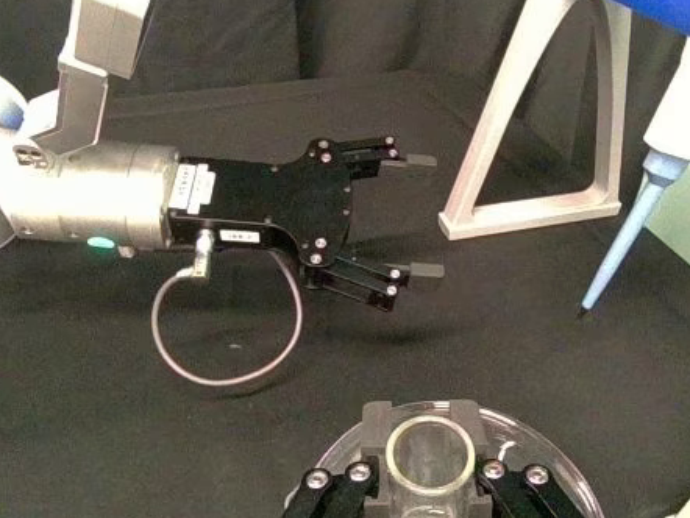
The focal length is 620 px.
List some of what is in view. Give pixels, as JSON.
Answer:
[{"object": "beaker", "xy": [548, 443]}, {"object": "test tube", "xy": [420, 453]}]

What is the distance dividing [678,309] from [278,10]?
51.5 cm

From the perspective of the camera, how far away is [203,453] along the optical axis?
1.134 ft

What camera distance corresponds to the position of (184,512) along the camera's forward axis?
319 millimetres

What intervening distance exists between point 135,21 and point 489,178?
41.9 cm

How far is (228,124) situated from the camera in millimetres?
664

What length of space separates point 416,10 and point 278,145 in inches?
10.56

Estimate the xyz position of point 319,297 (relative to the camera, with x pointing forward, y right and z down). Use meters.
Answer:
(0.445, -0.018, 0.027)

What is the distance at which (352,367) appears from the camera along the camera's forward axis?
0.40 m

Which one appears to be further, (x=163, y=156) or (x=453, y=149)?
(x=453, y=149)

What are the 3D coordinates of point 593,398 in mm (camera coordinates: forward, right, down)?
(381, 156, 87)

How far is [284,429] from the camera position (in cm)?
35.8

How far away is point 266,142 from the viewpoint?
0.63m

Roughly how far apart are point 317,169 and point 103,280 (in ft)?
0.66

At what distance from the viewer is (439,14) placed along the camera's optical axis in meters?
0.74

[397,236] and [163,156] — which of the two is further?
[397,236]

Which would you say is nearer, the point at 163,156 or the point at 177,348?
the point at 163,156

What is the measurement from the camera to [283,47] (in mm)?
718
